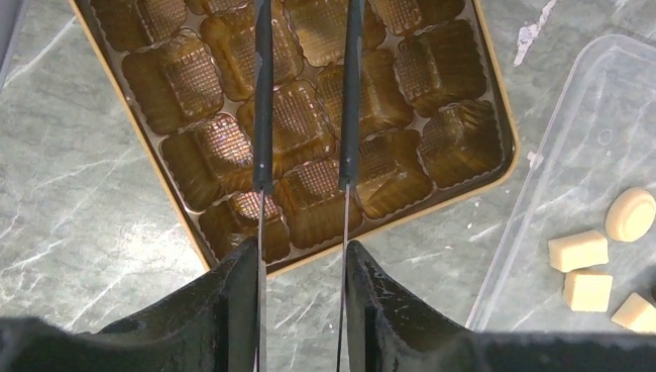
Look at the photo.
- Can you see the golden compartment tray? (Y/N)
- Y.
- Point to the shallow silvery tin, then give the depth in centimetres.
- This image doesn't seem to have a shallow silvery tin in it.
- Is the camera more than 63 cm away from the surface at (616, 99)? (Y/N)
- N.
